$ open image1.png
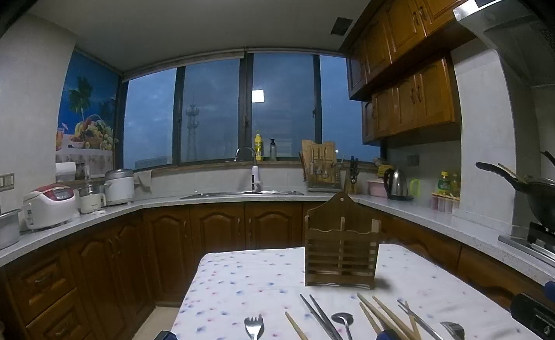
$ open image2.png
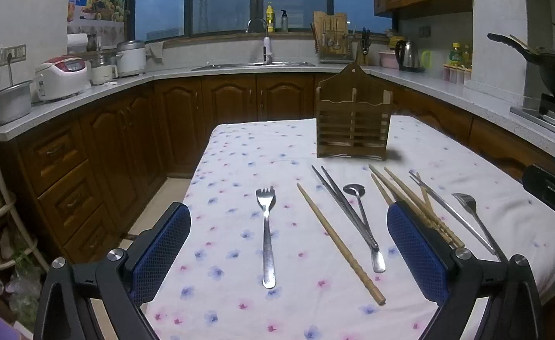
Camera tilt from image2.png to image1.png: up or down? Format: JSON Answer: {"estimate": "up"}
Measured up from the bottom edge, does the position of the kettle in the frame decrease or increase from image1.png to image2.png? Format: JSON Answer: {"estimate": "increase"}
